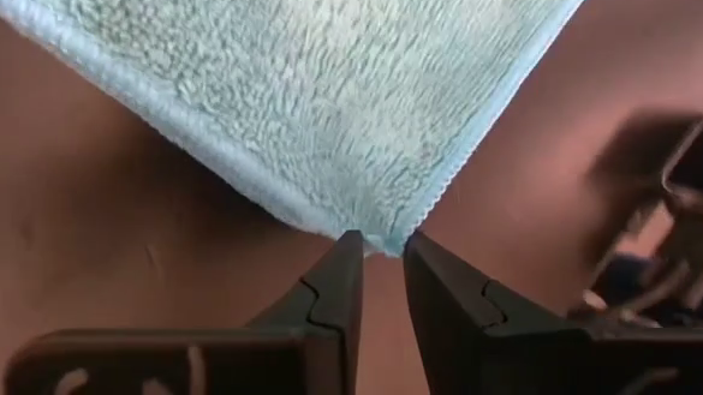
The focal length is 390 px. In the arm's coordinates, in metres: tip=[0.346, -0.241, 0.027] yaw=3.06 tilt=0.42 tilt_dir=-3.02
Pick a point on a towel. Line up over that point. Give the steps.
Towel: at (328, 75)
Where the gripper would land: (350, 222)
Gap right in the picture ≈ -0.008 m
Gap up in the picture ≈ 0.049 m
Picture right, in the arm's axes = (cos(yaw), sin(yaw)) = (cos(3.06), sin(3.06)) = (-0.997, 0.082)
Picture up, in the arm's axes = (-sin(yaw), cos(yaw)) = (-0.082, -0.997)
Move = gap right * picture right + gap up * picture up = -0.008 * (-0.997, 0.082) + 0.049 * (-0.082, -0.997) = (0.004, -0.050) m
Goal = tip + move = (0.346, -0.241) + (0.004, -0.050) = (0.350, -0.291) m
Length of the move = sqrt(0.004^2 + (-0.050)^2) = 0.050 m
Lined up to begin with (within 0.02 m)? 0.050 >= 0.02, so no
